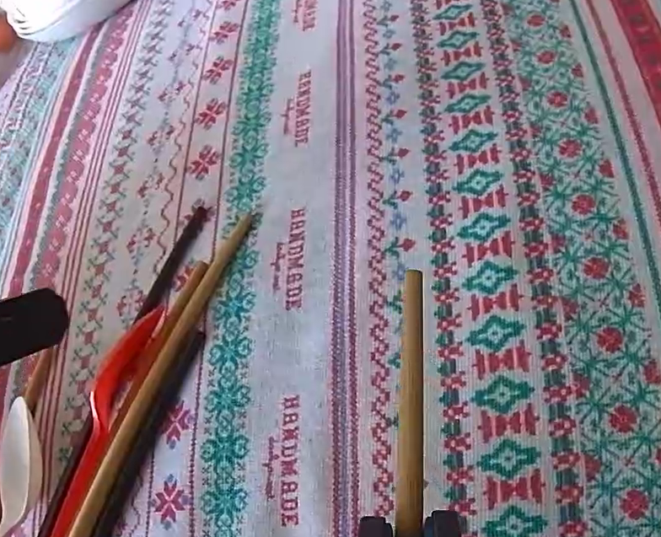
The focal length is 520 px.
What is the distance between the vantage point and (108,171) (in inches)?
12.12

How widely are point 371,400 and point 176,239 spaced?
0.396ft

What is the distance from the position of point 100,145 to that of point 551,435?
278mm

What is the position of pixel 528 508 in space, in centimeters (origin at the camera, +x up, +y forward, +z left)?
(-6.1, 14.4, -5.0)

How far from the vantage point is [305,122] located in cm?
25.1

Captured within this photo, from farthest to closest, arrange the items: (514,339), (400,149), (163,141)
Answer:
(163,141), (400,149), (514,339)

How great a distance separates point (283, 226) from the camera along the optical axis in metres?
0.231

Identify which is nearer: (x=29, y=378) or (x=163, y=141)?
(x=29, y=378)

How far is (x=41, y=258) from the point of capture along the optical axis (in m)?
0.306

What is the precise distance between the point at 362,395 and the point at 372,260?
0.046 meters

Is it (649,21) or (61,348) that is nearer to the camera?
(649,21)

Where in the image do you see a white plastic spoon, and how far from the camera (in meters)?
[17,461], 0.233 meters

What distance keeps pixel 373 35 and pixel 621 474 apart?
0.202m

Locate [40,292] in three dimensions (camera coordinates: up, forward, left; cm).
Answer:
(-0.5, 18.9, 9.6)

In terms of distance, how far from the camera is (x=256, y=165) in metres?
0.254

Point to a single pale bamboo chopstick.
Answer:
(410,404)

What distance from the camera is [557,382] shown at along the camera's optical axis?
0.156 metres

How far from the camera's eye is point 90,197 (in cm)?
30.6

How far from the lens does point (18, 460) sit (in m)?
0.232
